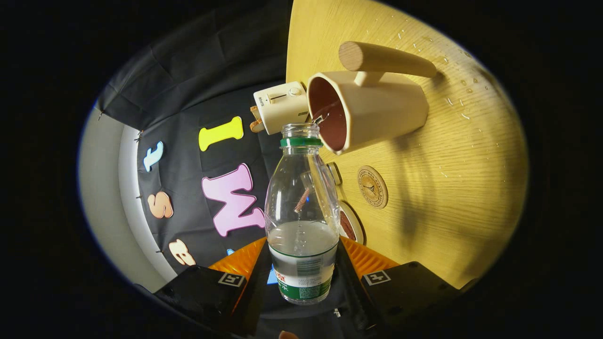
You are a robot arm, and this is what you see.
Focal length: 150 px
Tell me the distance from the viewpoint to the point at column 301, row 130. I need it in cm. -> 10.6
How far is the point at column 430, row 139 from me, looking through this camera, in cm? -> 12.8
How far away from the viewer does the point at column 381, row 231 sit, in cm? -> 31.1
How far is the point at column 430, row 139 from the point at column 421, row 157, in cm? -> 3.1
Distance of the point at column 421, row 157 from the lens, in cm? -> 15.2
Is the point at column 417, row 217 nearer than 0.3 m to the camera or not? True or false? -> true
